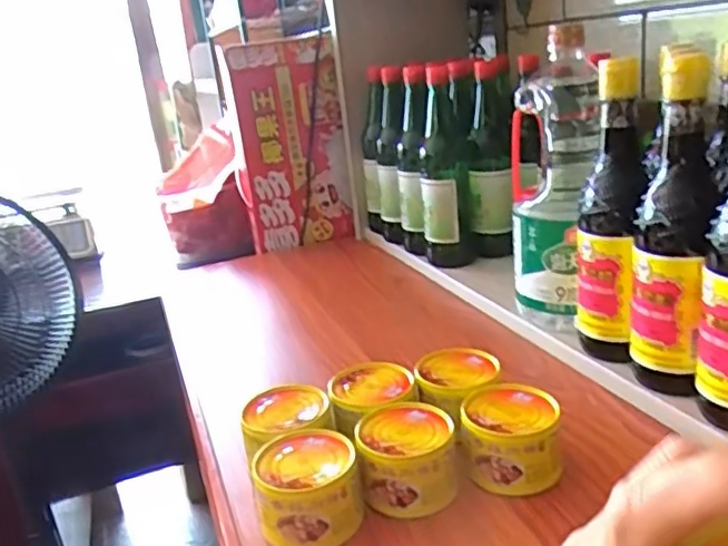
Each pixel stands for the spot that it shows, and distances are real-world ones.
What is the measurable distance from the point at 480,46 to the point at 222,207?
2.031 feet

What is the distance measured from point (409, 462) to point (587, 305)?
0.862 ft

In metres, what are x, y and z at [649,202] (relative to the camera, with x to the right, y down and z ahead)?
(0.226, -0.056, 0.514)

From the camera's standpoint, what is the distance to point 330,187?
1.258m

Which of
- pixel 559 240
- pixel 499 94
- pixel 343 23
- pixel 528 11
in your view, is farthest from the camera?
pixel 343 23

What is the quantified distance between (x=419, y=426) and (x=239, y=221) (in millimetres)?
962

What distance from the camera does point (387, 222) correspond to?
107.9cm

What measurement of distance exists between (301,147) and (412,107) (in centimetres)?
35.6

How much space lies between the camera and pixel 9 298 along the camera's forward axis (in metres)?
0.915

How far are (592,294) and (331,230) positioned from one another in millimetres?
727

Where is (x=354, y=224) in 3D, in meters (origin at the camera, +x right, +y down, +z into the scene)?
(-0.018, -0.094, 1.261)

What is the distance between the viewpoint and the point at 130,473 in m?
1.660

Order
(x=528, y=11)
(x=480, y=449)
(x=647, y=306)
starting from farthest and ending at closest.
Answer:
(x=528, y=11) > (x=647, y=306) > (x=480, y=449)

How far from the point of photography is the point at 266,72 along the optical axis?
4.607 feet

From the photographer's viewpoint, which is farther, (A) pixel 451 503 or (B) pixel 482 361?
(B) pixel 482 361

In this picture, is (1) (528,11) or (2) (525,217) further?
(1) (528,11)

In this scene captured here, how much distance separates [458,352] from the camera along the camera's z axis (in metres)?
0.581

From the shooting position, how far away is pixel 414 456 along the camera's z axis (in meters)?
0.439

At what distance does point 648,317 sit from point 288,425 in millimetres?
301

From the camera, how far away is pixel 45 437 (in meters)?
1.174

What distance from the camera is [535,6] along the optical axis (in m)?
1.049

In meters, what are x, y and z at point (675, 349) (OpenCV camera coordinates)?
(0.249, 0.061, 0.519)

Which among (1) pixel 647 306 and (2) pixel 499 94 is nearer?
(1) pixel 647 306
